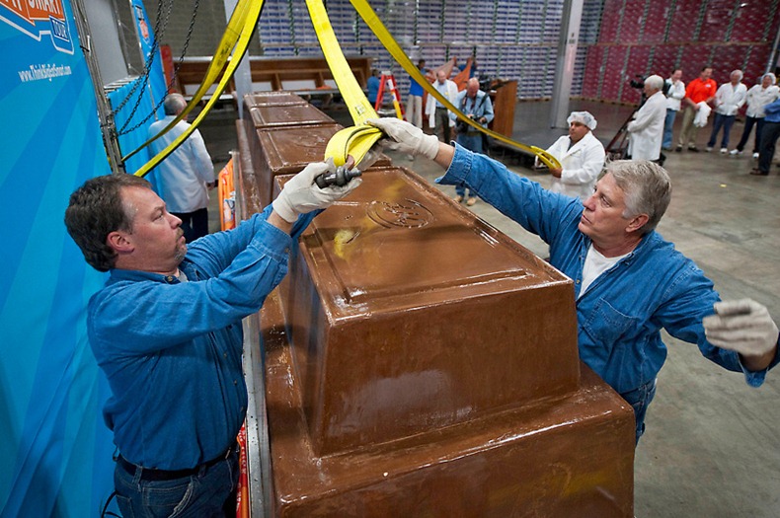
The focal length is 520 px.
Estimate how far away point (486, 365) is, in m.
1.332
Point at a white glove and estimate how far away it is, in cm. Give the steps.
Pixel: (309, 192)
Edge pixels: (273, 208), (357, 178)
Apparent size = √((357 - 273)² + (208 - 178)²) = 89 px
Physical size ≈ 24.0 cm
Depth = focal length · physical size / apparent size = 520 · 24.0 / 89 = 140.2 cm
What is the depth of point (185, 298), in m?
1.274
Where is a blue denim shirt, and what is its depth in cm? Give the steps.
Pixel: (184, 345)
Edge pixels: (128, 460), (269, 207)
Apparent size = √((269 - 128)² + (460 - 207)²) = 290 px
Physical size ≈ 79.5 cm
Depth = focal length · physical size / apparent size = 520 · 79.5 / 290 = 142.6 cm
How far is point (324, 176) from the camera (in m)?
1.424
